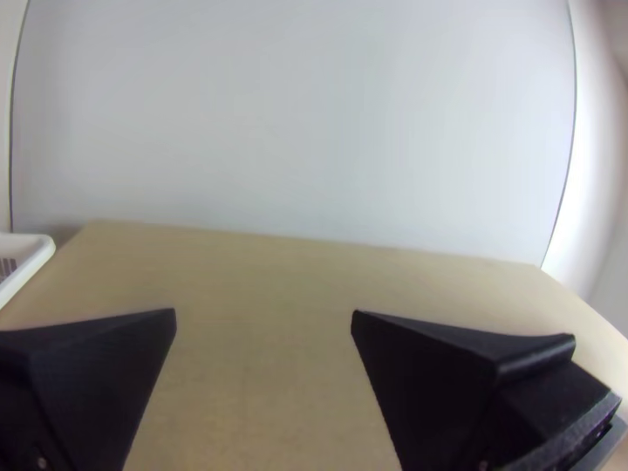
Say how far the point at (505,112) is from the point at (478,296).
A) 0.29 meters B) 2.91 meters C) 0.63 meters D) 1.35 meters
C

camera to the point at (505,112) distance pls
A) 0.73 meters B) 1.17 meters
A

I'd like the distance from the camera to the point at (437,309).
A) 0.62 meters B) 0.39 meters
B

